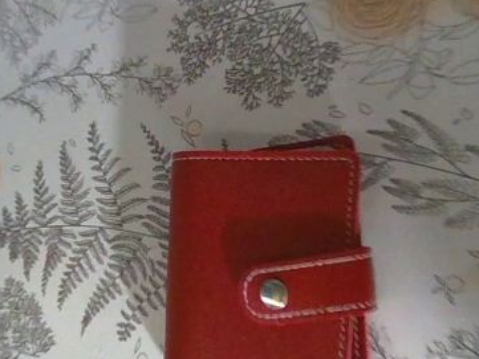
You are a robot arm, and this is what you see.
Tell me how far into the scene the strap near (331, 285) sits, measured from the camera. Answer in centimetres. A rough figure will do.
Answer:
17 centimetres
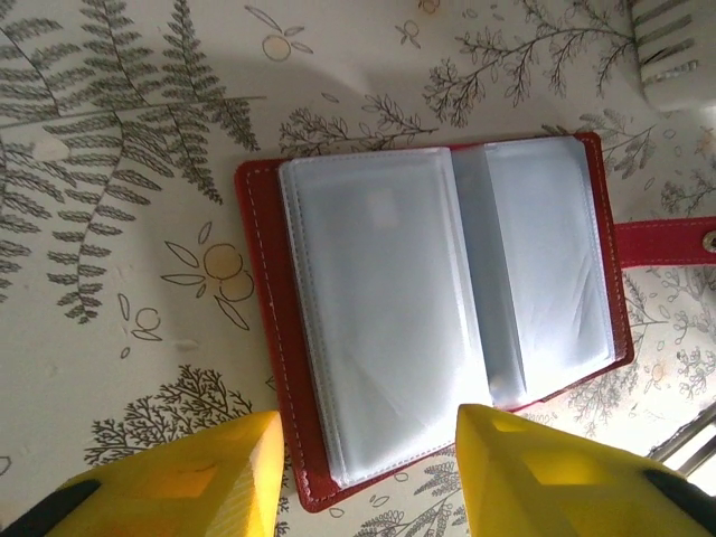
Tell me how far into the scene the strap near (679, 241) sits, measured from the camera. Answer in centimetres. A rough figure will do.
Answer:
19 centimetres
